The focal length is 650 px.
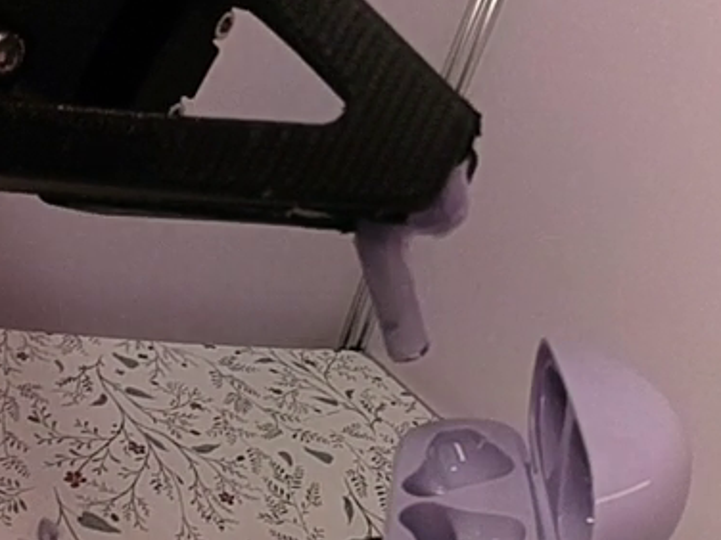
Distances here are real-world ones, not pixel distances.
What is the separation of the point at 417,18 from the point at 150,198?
79.7cm

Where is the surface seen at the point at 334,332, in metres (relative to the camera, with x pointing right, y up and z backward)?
(-0.038, -0.091, -0.960)

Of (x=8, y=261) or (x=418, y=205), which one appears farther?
(x=8, y=261)

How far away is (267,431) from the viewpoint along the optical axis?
2.089 ft

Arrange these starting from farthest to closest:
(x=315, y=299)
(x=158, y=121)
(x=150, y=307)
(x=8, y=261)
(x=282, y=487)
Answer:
(x=315, y=299) > (x=150, y=307) > (x=8, y=261) > (x=282, y=487) > (x=158, y=121)

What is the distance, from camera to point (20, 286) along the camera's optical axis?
0.667 meters

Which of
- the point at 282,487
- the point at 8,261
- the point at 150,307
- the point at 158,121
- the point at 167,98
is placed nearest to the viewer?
the point at 158,121

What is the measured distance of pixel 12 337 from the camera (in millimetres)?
610

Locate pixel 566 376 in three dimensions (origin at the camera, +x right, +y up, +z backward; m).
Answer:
(0.027, -0.014, -0.082)

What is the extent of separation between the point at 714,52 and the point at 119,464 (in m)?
0.692

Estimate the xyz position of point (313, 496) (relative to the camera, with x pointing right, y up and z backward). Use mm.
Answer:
(-45, -202, -560)

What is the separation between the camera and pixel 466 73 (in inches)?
33.83

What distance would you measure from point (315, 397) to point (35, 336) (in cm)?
31.9

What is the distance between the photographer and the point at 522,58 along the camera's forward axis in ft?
2.597

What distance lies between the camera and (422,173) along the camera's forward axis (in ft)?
0.258

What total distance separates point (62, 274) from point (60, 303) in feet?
0.116

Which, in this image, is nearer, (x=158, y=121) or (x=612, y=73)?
(x=158, y=121)

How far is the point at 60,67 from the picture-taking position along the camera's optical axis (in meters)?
0.085

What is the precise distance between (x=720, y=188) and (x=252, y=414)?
525mm

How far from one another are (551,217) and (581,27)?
0.238 meters

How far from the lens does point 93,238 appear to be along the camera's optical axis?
2.290 ft

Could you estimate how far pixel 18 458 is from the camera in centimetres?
45.5
